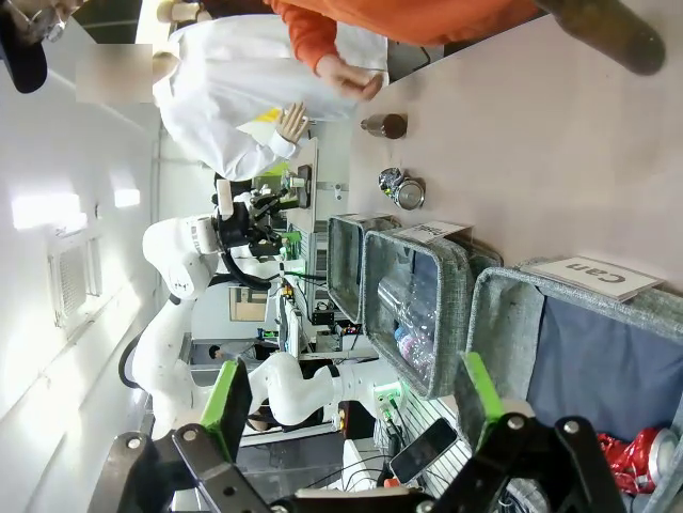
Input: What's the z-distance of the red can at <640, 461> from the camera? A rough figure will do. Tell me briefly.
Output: In this image, the depth of the red can at <640, 461> is roughly 0.22 m.
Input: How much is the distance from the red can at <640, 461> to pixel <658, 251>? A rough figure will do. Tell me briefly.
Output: The real-world distance between the red can at <640, 461> and pixel <658, 251> is approximately 0.18 m.
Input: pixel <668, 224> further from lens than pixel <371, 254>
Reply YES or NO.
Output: NO
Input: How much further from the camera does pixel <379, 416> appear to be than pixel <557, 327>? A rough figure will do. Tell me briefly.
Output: From the camera, pixel <379, 416> is more distant than pixel <557, 327> by 0.71 m.
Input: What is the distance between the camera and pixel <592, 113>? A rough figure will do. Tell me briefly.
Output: From the lens, pixel <592, 113> is about 0.33 m away.
